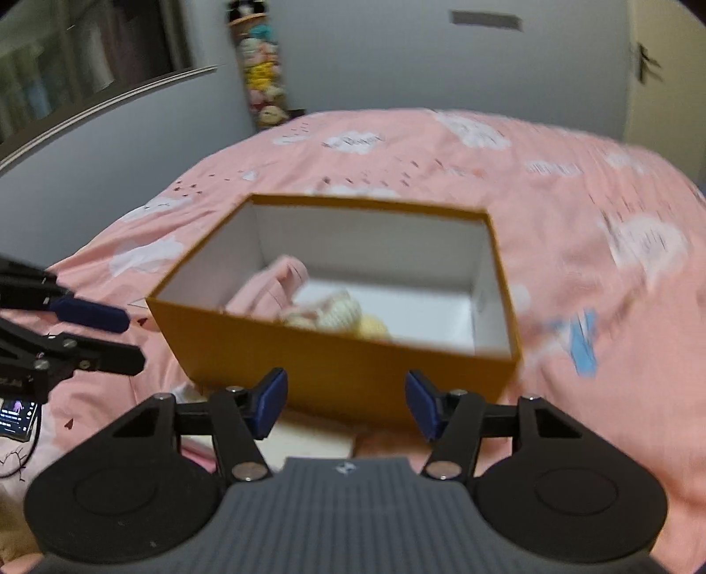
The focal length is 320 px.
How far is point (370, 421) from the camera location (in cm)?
27.3

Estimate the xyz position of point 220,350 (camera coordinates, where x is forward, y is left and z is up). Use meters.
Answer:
(0.260, 0.105, -0.045)

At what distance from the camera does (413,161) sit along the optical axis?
0.68 metres

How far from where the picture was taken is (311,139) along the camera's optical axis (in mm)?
869

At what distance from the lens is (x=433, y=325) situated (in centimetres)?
37.5

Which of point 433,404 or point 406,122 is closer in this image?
point 433,404

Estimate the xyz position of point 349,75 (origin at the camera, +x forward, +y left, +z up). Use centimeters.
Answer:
(186.9, -1.7, 149.0)

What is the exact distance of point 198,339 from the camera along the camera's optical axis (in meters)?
0.26

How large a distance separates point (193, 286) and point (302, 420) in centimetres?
16.9

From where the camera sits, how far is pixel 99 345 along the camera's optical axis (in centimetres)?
13.6

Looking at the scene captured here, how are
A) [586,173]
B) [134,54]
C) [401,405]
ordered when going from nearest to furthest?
[401,405] → [586,173] → [134,54]

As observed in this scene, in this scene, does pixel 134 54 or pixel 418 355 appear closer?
pixel 418 355

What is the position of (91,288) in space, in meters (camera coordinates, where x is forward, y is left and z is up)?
(0.376, 0.374, 0.012)

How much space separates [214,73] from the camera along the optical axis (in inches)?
65.41

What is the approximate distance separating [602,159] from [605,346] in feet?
2.73

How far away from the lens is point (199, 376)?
303 mm

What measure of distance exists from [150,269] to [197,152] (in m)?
1.67

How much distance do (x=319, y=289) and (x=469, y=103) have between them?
195.7 cm

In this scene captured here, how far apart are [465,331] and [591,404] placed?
0.18m

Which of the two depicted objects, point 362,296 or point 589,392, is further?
point 362,296

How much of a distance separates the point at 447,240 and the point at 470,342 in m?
0.12

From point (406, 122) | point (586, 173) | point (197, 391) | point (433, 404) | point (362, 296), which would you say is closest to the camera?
point (433, 404)

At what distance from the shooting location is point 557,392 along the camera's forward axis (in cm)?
23.6
